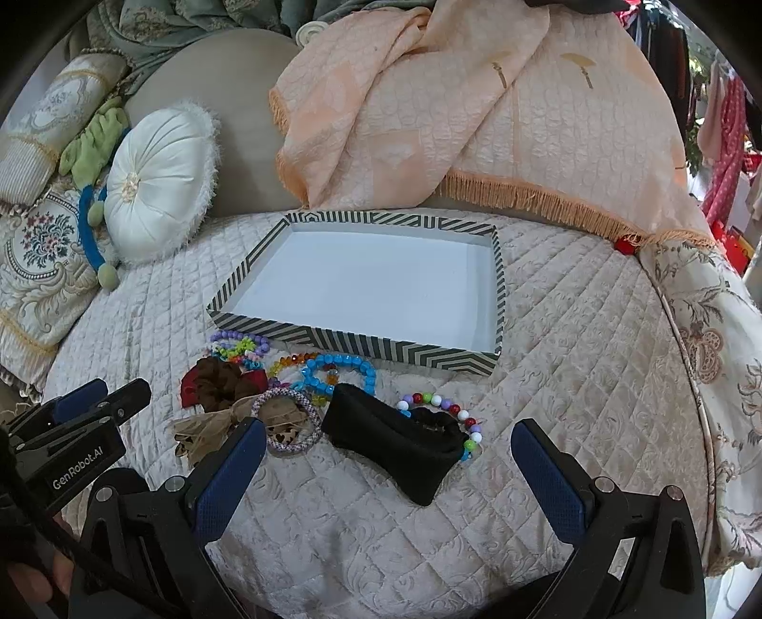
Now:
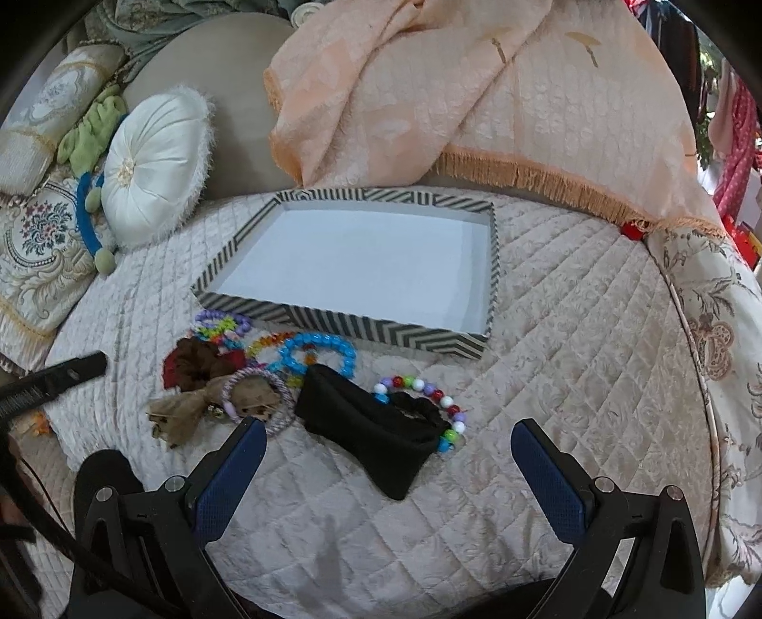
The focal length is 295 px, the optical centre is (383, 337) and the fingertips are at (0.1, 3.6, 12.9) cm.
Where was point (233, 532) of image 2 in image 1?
[263, 545]
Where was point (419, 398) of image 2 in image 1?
[439, 412]
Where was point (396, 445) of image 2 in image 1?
[422, 457]
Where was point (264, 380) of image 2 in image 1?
[289, 399]
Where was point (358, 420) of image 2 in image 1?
[386, 435]
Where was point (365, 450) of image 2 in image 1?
[392, 462]
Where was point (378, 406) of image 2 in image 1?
[404, 421]
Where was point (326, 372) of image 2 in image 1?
[354, 391]
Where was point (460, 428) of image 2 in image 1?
[477, 438]
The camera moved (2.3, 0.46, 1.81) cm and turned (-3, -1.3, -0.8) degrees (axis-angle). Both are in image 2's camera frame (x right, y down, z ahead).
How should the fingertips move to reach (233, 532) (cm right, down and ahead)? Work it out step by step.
Same point in image 1: (263, 545)
Lens distortion: too large to triangulate
Depth ~ 17.1 cm
Right of the camera ~ -11.7 cm
Down from the camera ~ 15.2 cm
From the fingertips = (right, down, depth) - fingertips = (-11.7, 15.2, 17.1) - (0.1, 3.6, 12.9) = (-11.8, 11.6, 4.2) cm
Between the fingers? no
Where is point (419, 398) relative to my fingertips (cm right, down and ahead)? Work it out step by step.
Same point in image 1: (439, 412)
Lens distortion: too large to triangulate
Depth ~ 21.8 cm
Right of the camera ~ 2.8 cm
Down from the camera ~ 4.6 cm
From the fingertips = (right, down, depth) - fingertips = (2.8, 4.6, 21.8) - (0.1, 3.6, 12.9) = (2.7, 1.0, 8.9) cm
Between the fingers? no
